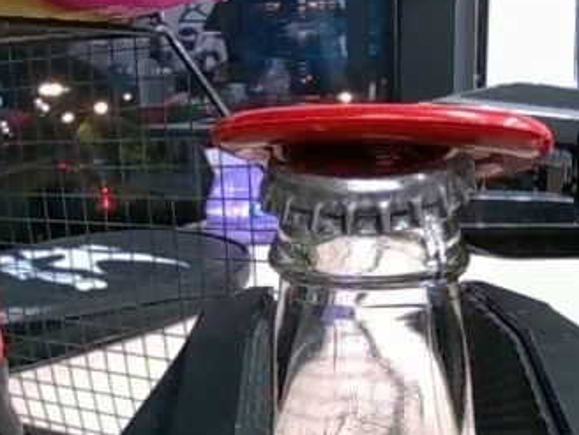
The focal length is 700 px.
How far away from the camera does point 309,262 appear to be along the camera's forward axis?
0.088 metres

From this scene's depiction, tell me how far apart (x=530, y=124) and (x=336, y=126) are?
0.024 metres

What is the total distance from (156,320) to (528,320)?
1.490 feet

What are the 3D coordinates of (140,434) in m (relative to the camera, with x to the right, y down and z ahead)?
(-0.015, 0.022, 0.069)

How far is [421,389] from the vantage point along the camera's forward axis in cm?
8.5

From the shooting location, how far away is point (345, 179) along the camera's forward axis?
0.281 feet

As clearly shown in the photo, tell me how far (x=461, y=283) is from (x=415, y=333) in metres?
0.016

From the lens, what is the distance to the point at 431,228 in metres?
0.087

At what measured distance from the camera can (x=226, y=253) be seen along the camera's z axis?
23.58 inches

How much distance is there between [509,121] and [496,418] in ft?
0.117

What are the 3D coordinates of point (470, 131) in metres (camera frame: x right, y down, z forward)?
(0.022, -0.010, 0.085)

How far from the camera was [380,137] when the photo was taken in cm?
8.7

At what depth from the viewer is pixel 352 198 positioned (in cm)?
8.5

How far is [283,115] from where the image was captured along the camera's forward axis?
0.086 m

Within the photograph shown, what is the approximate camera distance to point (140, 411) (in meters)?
0.073

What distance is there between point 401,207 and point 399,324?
14mm

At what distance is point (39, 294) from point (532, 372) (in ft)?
1.551

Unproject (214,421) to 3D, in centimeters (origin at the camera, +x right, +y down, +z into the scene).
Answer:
(-0.7, 1.9, 6.6)
